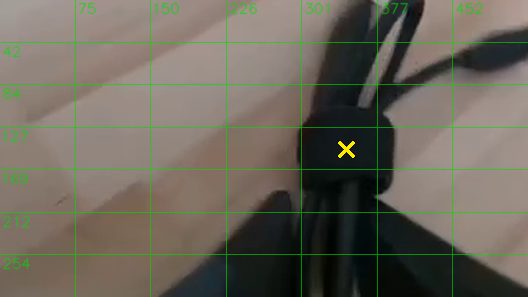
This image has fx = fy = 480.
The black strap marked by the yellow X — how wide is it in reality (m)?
roughly 0.017 m
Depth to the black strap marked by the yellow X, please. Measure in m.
roughly 0.082 m
